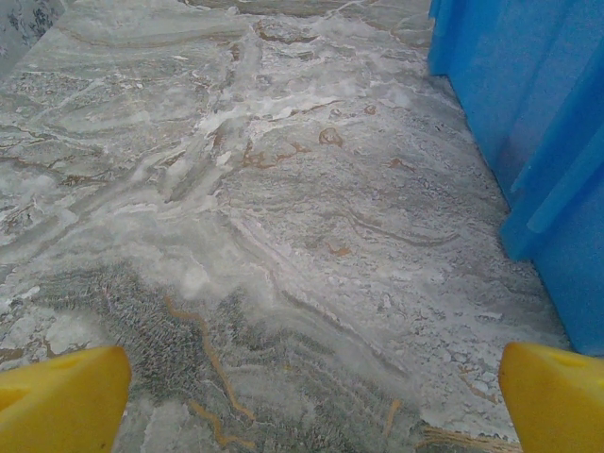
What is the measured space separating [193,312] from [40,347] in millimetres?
62

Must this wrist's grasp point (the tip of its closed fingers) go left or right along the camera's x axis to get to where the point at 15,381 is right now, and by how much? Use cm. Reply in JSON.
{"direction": "left", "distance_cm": 5.9}

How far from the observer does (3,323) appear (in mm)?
155

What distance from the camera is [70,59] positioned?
270mm

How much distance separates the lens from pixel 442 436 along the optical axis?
12.5 centimetres

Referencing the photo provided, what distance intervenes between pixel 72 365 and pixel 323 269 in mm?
103

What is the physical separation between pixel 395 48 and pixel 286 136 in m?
0.12

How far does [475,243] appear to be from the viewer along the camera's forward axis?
0.549 ft

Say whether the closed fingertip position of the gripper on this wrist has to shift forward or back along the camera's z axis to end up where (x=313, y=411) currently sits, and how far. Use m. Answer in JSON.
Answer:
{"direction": "forward", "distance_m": 0.038}

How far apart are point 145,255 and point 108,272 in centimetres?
1.8

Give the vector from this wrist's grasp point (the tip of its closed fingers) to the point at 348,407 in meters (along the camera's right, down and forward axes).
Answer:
(0.014, 0.029, 0.038)

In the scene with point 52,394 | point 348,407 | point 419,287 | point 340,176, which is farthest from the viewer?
point 340,176

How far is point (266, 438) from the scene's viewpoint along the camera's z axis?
12.7cm

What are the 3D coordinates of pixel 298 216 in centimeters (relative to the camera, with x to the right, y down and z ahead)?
(-0.4, -0.5, 18.0)

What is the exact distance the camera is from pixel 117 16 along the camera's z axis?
30.6 cm

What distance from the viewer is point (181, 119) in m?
0.23

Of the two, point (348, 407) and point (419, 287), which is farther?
point (419, 287)

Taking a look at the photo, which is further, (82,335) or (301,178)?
(301,178)

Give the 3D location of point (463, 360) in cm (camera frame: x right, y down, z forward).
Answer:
(5.9, 5.0, 13.9)

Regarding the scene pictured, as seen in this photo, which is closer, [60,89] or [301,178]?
[301,178]

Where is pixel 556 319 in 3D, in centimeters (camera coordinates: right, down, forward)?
(9.9, 3.7, 14.5)

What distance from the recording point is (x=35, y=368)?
7.8 cm

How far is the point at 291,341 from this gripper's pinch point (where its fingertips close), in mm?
54

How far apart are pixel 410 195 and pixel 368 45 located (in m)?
0.14

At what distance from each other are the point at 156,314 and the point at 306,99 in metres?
0.15

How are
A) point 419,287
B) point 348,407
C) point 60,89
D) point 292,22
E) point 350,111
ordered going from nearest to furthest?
point 348,407
point 419,287
point 350,111
point 60,89
point 292,22

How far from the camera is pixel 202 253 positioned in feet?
0.56
